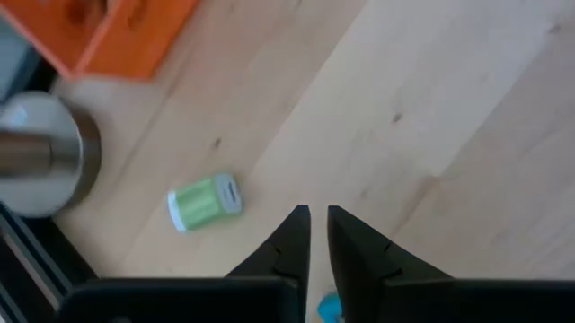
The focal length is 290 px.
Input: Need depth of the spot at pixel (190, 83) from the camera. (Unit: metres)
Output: 0.200 m
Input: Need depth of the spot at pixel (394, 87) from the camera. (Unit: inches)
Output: 6.2 in
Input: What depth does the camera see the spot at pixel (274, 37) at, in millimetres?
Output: 181 mm
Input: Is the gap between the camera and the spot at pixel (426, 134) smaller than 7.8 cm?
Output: No
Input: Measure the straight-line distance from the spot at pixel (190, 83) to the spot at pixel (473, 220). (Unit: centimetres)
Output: 18.8 cm
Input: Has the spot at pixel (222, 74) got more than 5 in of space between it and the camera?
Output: Yes
